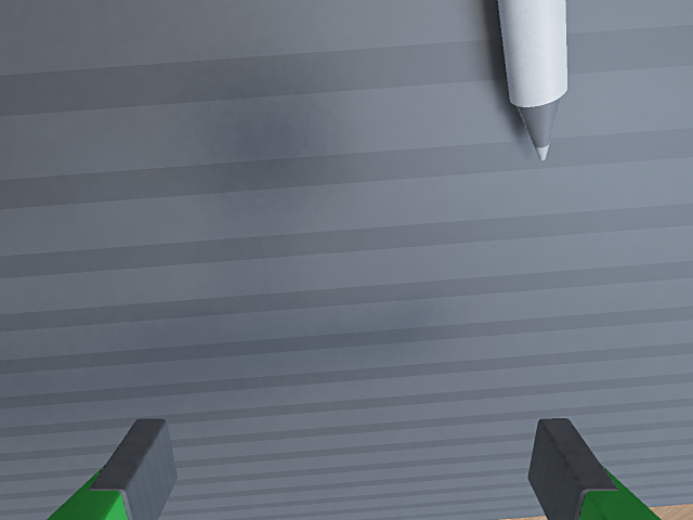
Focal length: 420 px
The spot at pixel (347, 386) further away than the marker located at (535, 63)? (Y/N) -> Y
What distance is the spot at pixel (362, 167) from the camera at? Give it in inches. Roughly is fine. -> 6
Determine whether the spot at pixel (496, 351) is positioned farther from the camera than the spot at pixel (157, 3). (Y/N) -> Y
